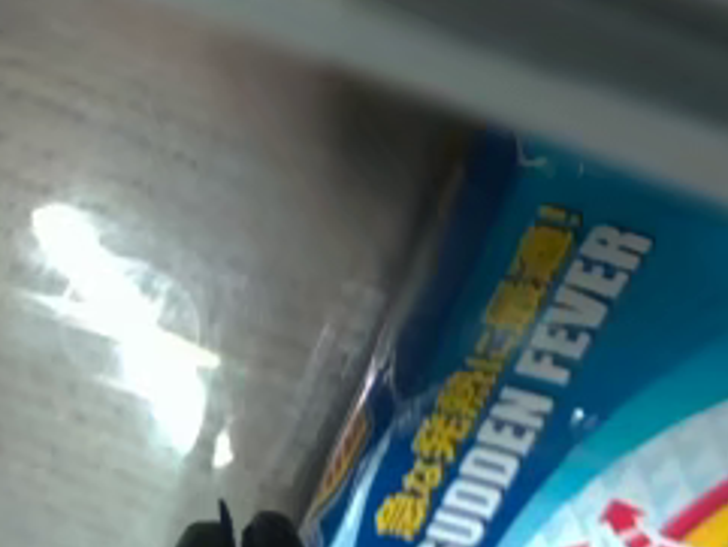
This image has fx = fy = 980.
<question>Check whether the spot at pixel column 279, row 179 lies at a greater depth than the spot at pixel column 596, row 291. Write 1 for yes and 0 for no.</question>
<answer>1</answer>
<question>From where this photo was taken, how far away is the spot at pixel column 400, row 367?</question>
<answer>About 10.5cm.</answer>
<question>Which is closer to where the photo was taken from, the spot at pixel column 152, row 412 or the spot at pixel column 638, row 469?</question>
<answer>The spot at pixel column 638, row 469 is closer.</answer>
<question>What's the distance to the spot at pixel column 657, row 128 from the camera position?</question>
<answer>The camera is 13.0cm from the spot at pixel column 657, row 128.</answer>
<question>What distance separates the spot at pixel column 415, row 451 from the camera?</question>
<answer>The depth is 10.6cm.</answer>
